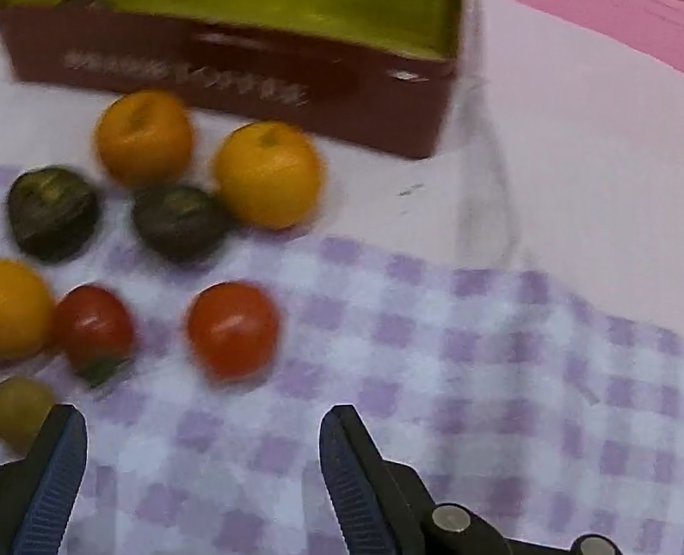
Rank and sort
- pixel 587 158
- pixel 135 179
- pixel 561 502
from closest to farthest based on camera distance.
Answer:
pixel 561 502 < pixel 135 179 < pixel 587 158

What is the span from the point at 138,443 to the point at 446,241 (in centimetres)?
13.8

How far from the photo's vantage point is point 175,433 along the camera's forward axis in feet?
0.521

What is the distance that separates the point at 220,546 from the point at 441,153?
186mm

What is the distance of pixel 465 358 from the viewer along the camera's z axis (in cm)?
18.6

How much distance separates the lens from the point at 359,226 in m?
0.211

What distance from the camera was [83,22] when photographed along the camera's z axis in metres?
0.203

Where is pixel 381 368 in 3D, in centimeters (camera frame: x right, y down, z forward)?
(1.4, 3.1, 18.0)

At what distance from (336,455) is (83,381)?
102 millimetres

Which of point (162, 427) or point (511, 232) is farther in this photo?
point (511, 232)

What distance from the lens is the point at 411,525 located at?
0.257 feet

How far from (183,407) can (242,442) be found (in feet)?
0.074

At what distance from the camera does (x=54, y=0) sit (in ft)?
0.854

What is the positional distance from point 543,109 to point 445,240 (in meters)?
0.119

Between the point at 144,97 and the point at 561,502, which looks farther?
the point at 144,97

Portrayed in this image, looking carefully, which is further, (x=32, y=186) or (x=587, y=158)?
(x=587, y=158)

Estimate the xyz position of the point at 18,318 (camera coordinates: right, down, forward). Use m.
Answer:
(-0.100, 0.013, 0.144)

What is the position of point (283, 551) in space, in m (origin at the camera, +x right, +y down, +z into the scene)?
(-0.014, 0.082, 0.145)

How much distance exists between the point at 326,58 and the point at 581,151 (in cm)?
14.5

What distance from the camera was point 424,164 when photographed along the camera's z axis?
234 millimetres

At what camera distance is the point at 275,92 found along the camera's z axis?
220 millimetres

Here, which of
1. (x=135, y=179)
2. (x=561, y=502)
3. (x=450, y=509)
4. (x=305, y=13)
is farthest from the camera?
(x=305, y=13)

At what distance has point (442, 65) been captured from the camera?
0.195 meters
